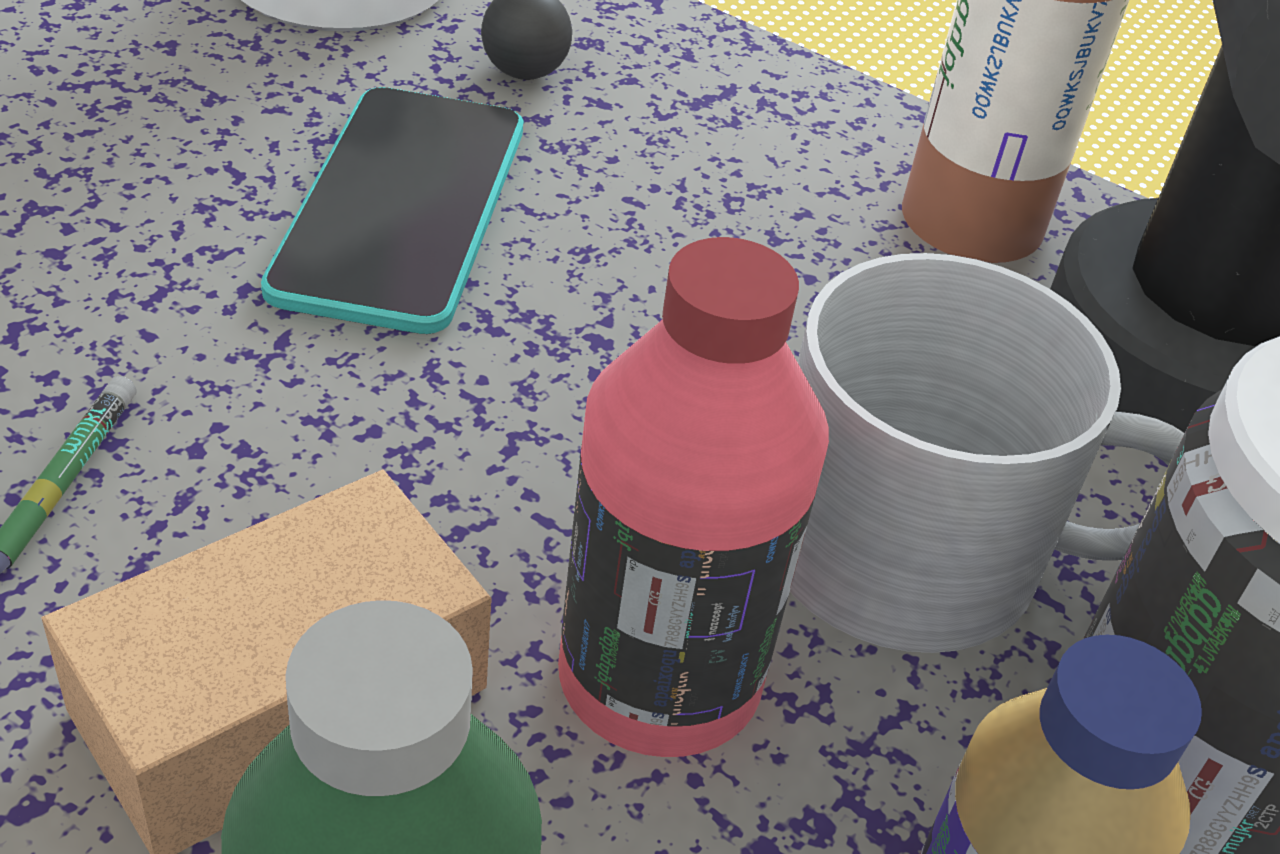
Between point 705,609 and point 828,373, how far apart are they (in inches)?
3.28

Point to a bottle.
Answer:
[691,508]

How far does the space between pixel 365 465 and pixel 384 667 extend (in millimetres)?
252

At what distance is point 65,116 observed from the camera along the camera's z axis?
0.615m

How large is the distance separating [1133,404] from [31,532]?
0.368m

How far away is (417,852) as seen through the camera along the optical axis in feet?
0.831

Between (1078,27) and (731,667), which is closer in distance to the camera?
(731,667)

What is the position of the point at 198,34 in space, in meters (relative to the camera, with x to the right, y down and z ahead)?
(-0.196, -0.174, 0.670)

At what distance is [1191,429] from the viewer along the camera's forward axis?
0.379 meters

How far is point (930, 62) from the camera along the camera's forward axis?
2236mm

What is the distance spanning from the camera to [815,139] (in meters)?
0.661

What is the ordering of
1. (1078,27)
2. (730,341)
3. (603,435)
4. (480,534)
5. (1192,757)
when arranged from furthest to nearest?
(1078,27) > (480,534) > (1192,757) > (603,435) > (730,341)

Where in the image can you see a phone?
(396, 212)

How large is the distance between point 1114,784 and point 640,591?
0.123 meters

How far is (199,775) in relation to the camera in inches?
14.67

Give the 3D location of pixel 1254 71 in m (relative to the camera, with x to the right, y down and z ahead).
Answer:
(0.181, -0.105, 0.446)

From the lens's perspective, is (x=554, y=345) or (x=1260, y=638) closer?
(x=1260, y=638)

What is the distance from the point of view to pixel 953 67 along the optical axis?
569 millimetres

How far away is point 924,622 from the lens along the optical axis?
0.451 metres
